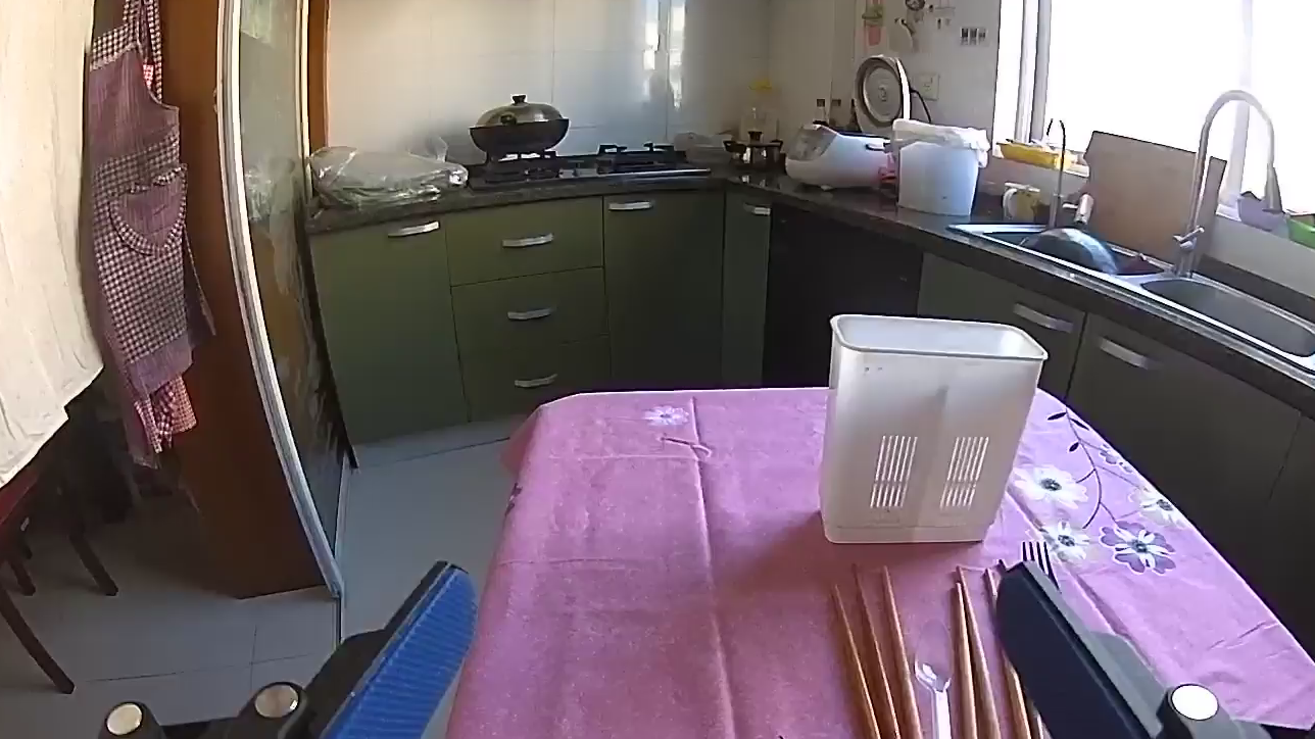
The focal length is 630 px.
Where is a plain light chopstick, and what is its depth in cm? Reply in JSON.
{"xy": [855, 669], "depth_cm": 34.2}
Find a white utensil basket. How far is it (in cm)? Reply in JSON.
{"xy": [929, 401], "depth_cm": 39.4}
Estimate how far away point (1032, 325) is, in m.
1.005
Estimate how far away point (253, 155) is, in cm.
98.1
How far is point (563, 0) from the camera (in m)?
1.896
